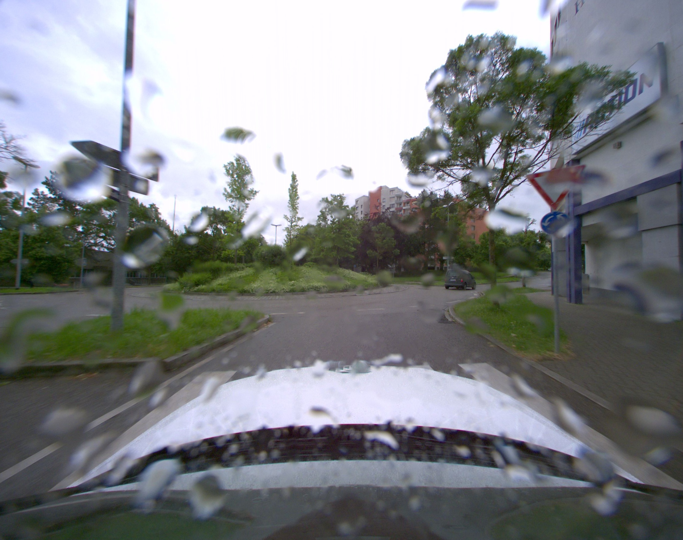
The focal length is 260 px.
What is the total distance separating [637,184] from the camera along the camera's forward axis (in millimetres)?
9390

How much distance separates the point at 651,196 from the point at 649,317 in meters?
4.17

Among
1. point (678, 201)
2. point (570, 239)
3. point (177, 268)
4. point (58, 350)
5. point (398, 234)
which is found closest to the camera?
point (58, 350)

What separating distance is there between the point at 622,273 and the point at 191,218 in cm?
5404

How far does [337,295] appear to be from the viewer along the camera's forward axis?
15.0 metres

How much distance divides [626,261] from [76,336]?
1954cm

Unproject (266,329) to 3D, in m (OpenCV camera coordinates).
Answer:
(-2.04, 1.55, 6.56)

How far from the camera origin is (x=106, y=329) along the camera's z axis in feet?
16.9

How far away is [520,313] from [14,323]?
15.0 metres

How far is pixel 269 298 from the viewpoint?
13.9 m

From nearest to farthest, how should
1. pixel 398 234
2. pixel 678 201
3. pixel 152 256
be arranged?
pixel 678 201 < pixel 152 256 < pixel 398 234

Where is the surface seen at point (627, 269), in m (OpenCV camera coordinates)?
(13.20, 0.05, 12.01)

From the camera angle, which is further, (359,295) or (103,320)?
(359,295)

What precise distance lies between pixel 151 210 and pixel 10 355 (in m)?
33.9

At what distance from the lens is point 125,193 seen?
4.87 metres

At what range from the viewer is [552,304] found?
11.5 metres

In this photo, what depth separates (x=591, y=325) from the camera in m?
7.08

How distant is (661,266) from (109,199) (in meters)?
15.5

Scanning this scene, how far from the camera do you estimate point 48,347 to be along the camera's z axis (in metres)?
4.10

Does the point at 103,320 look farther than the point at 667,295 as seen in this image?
No

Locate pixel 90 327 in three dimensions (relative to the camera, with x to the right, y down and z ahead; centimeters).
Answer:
(-496, 113, 496)

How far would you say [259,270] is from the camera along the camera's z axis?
21138 mm

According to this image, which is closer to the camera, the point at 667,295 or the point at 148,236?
the point at 667,295
